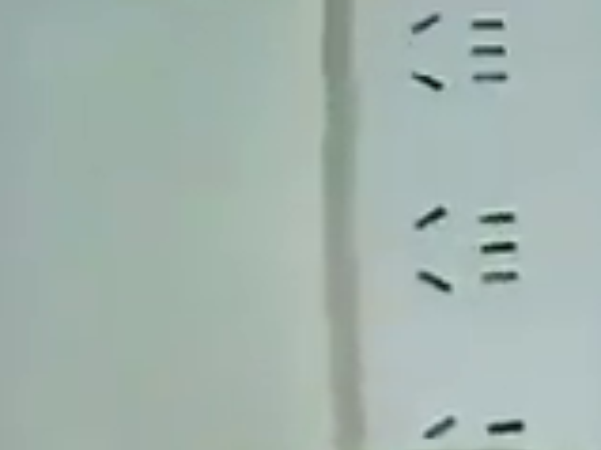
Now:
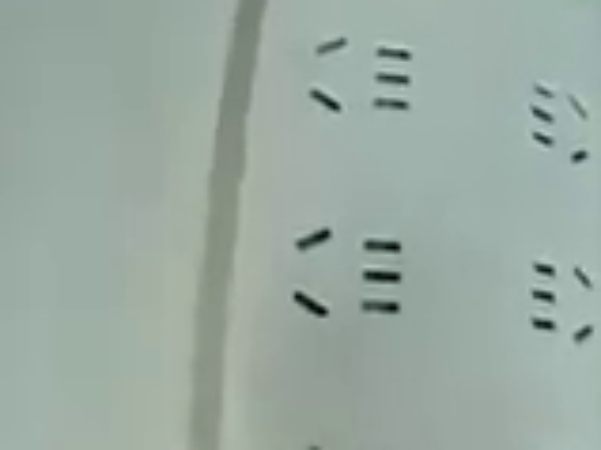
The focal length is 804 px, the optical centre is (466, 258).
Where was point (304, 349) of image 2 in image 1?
[423, 121]
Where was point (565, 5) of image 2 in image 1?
out of view
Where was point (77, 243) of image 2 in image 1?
[204, 63]
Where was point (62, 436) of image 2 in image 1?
[206, 235]
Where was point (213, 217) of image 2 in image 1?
[327, 27]
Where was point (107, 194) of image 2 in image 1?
[227, 17]
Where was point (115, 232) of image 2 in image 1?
[238, 49]
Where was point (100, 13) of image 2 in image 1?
out of view
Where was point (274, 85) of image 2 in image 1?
out of view
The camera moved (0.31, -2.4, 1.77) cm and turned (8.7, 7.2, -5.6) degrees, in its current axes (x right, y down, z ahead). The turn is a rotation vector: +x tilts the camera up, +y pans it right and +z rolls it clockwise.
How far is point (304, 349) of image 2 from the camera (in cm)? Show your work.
Match in image 1: (423, 121)
Lens distortion: small
With the camera's turn undone = (423, 121) rotated by (-8.7, -7.2, 5.6) degrees = (330, 235)
Parallax in y = 235 − 349 = -114 px
Pixels from centre = 235 − 258 = -23 px
Depth = (focal length × move down − pixels from centre × move ahead) ÷ parallax = (804 × (-2.4) − (-23) × 1.77) ÷ (-114) = (-1929.6 − (-40.71)) ÷ (-114) = -1888.89 ÷ (-114) = 16.6 cm
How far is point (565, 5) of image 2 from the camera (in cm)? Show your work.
Match in image 1: out of view, so can't triangulate
Estimated depth ≈ 21.4 cm
